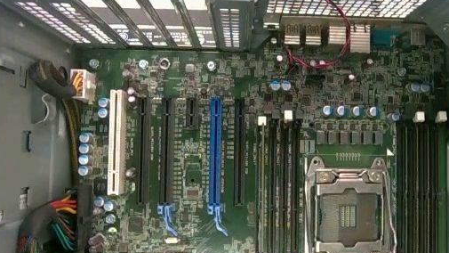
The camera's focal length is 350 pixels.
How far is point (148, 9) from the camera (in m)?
0.221
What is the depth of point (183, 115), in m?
0.306
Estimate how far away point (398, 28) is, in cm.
30.0
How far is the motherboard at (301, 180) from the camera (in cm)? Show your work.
Real span ≈ 30.8 cm
Edges: (94, 188), (444, 176)
Span in the image = √((444 − 94)² + (188 − 176)²) = 350 px
Distance from the camera = focal length × real span / span in the image = 350 × 30.8 / 350 = 30.8 cm
